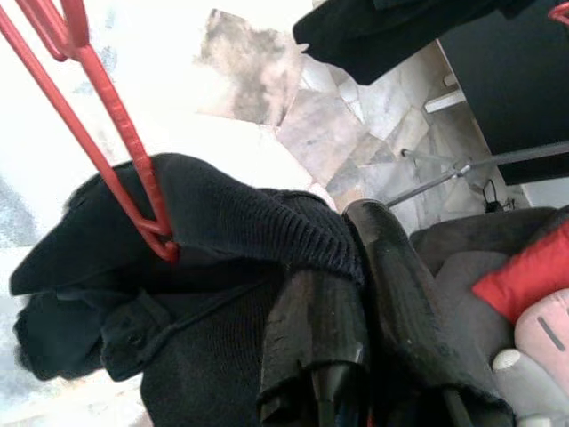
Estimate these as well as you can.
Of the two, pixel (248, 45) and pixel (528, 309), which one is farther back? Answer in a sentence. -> Pixel (248, 45) is the more distant one.
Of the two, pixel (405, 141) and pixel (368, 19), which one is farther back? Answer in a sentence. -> Pixel (405, 141) is the more distant one.
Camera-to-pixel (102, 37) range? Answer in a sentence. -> It's about 77.7 centimetres away.
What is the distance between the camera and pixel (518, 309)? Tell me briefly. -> Somewhere near 79.4 centimetres.
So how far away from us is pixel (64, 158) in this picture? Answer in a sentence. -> Pixel (64, 158) sits about 72.1 centimetres away.
